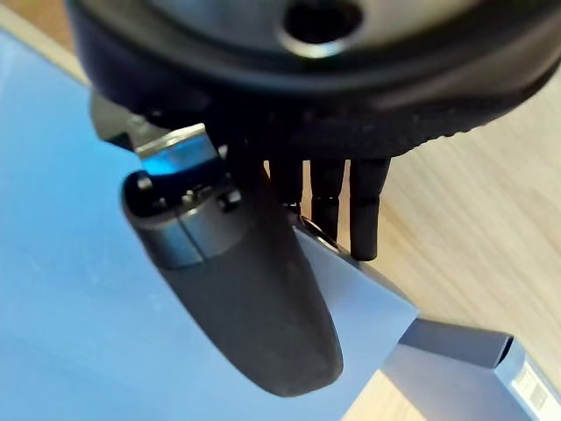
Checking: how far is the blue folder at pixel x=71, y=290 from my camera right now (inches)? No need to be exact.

3 inches

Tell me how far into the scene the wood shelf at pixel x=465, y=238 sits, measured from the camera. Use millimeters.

212 millimeters

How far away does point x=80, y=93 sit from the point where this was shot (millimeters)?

65 millimeters

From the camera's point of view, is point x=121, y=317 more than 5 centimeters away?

Yes

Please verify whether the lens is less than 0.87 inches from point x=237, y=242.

No

